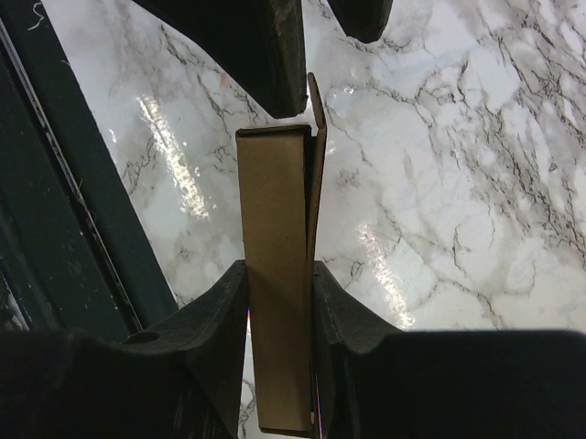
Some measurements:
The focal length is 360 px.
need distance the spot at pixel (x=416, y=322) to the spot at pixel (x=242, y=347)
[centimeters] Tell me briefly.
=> Roughly 17.2 centimeters.
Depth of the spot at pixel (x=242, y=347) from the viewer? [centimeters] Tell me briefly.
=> It's roughly 11.3 centimeters from the lens.
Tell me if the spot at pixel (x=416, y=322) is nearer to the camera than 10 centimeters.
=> No.
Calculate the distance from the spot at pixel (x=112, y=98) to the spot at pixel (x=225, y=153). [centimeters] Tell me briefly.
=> About 8.5 centimeters apart.
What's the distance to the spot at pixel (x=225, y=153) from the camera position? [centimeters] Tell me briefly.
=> I'd estimate 24.2 centimeters.
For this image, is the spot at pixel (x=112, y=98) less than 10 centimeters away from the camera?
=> No.
